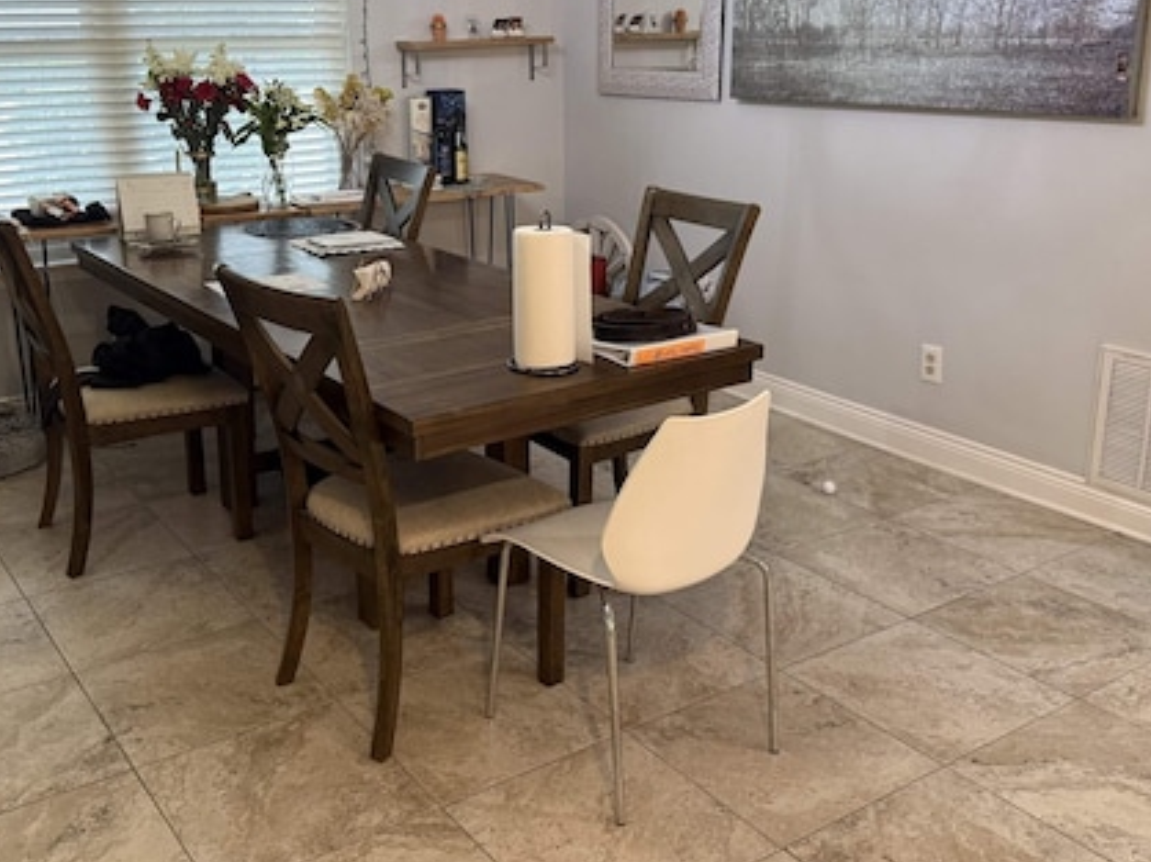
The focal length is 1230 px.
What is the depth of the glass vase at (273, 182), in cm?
438.3
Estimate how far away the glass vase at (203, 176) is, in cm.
420.3
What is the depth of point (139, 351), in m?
3.416
